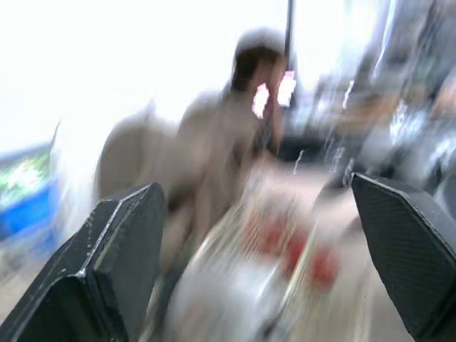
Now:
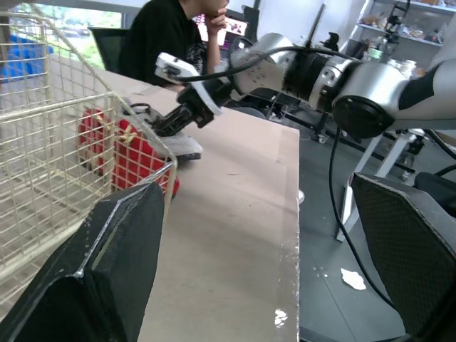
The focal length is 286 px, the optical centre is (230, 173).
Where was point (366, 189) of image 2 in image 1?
on the gripper
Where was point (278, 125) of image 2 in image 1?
hidden
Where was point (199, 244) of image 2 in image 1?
[384, 320]
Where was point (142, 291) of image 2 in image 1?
on the gripper
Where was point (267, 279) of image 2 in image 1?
out of view
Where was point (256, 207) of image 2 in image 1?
hidden
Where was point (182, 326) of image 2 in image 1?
out of view
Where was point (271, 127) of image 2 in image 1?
hidden
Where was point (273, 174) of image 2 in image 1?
hidden
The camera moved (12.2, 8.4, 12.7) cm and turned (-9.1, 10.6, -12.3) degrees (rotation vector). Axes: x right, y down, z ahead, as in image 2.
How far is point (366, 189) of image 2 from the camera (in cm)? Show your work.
Match in image 1: it moves with the camera, so can't triangulate
Depth ≈ 8.6 cm
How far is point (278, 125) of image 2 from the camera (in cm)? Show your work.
Match in image 1: hidden, so can't triangulate
Depth ≈ 68.4 cm
